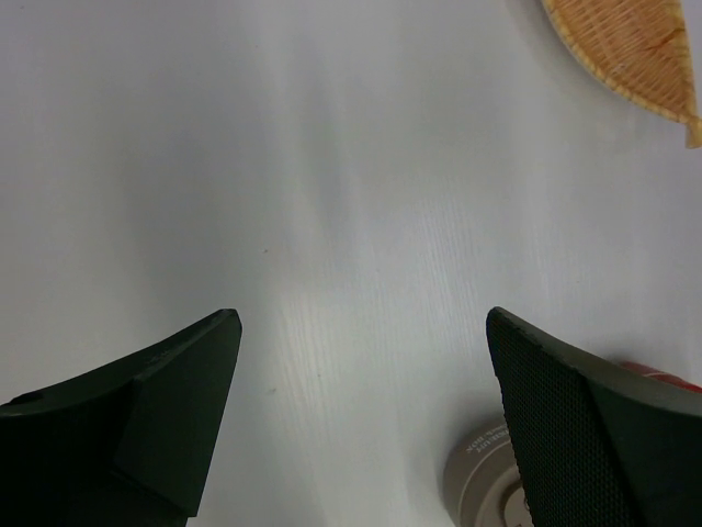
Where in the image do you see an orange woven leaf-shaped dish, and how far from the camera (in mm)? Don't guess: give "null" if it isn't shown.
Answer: (631, 49), 348 millimetres
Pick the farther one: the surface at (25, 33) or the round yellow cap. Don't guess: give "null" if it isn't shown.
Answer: null
